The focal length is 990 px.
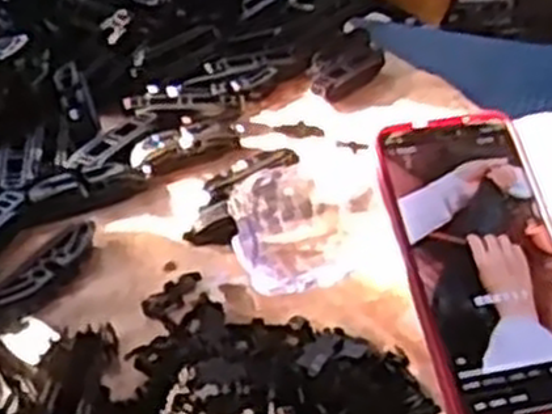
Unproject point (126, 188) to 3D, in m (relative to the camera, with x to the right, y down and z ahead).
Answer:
(-0.086, -0.011, 0.587)

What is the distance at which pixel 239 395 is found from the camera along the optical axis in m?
0.412

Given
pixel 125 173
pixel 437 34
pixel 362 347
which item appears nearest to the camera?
pixel 362 347

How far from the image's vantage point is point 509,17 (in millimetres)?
2708

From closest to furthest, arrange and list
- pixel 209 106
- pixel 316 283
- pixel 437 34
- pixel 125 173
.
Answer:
pixel 316 283, pixel 125 173, pixel 209 106, pixel 437 34

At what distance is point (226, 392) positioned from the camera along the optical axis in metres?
0.416

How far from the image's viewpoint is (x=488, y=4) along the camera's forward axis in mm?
2724

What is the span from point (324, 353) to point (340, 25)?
394mm

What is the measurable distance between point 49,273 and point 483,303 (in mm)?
217

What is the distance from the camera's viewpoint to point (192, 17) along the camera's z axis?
2.425 ft

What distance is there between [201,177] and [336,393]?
208 millimetres

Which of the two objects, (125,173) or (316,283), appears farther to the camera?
(125,173)

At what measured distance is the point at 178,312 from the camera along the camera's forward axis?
0.489 m

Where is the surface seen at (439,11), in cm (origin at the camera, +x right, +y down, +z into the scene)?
(44.3, -53.1, 267.2)

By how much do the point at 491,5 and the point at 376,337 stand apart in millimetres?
2390

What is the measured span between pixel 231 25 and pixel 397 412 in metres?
0.388

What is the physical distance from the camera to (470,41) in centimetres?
232.3

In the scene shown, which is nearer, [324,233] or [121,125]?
[324,233]

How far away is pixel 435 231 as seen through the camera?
0.465 m

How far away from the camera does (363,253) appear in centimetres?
52.3

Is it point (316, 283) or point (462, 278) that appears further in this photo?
point (316, 283)

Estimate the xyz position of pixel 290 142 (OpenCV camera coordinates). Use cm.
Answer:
(0.9, -4.2, 64.1)
